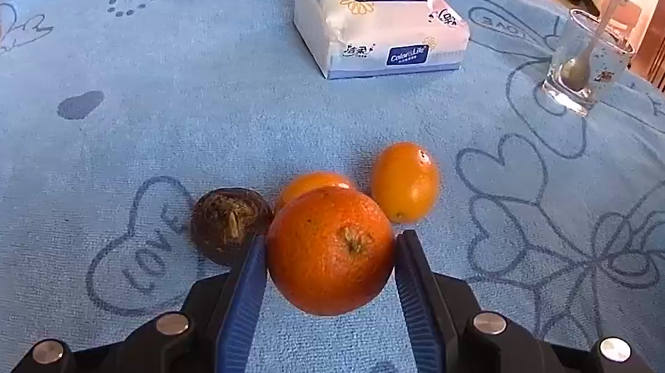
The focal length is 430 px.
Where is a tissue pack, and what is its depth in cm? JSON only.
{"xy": [382, 21], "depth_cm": 30.7}
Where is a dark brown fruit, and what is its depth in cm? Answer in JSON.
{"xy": [228, 215], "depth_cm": 18.5}
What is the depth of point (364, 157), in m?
0.26
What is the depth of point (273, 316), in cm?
17.5
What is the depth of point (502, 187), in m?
0.25
